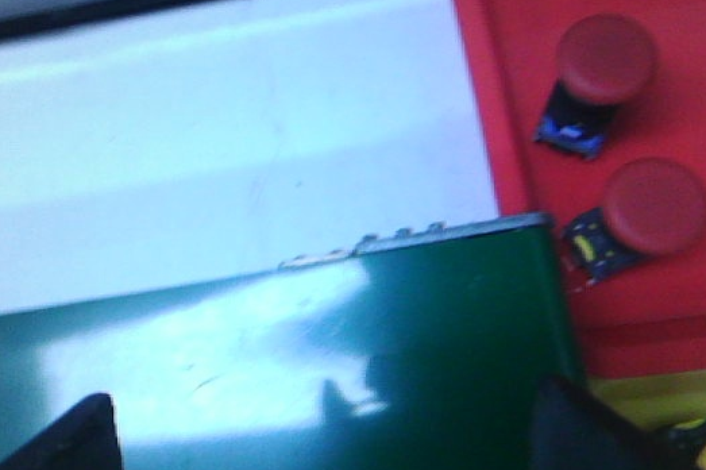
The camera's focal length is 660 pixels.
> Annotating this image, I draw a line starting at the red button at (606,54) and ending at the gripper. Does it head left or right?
left
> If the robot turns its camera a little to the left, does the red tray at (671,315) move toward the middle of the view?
no
